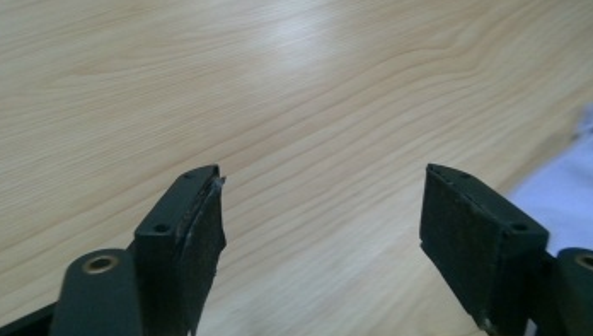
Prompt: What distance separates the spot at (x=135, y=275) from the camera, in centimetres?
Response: It's about 6.5 cm away.

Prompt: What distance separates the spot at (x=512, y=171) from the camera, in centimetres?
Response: It's about 19.6 cm away.

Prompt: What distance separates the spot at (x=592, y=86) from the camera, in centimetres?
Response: It's about 23.4 cm away.

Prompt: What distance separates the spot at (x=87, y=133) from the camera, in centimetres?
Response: It's about 20.5 cm away.

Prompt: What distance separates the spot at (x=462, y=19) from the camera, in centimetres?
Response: It's about 27.3 cm away.

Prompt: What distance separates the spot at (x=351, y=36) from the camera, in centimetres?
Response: It's about 26.0 cm away.

